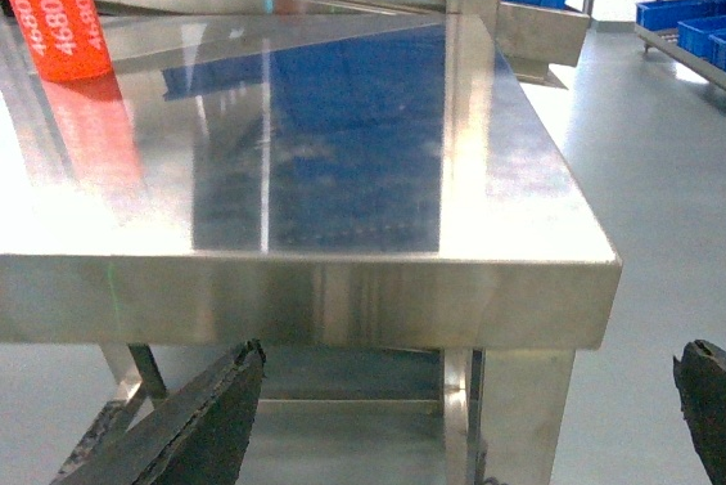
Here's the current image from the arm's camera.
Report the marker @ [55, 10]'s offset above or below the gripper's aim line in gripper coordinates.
Up 3.1 centimetres
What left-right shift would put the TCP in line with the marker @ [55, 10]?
Left 25.7 centimetres
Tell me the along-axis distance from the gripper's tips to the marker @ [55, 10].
29.4 centimetres
